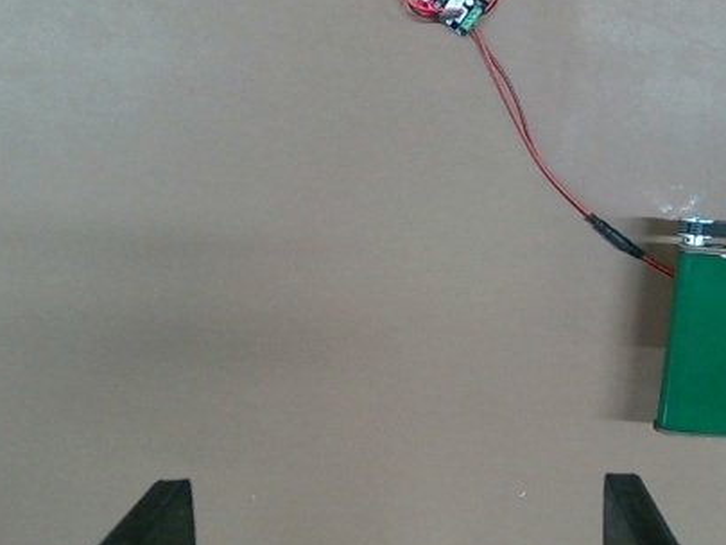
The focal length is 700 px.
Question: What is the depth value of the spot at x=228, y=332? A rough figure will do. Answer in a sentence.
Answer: That's 65 cm.

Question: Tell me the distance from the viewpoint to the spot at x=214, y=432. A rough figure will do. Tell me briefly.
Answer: Depth: 67 cm.

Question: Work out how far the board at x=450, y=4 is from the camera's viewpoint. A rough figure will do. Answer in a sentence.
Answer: The depth is 56 cm.

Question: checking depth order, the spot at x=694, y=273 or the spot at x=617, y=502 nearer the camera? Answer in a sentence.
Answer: I'd say the spot at x=617, y=502.

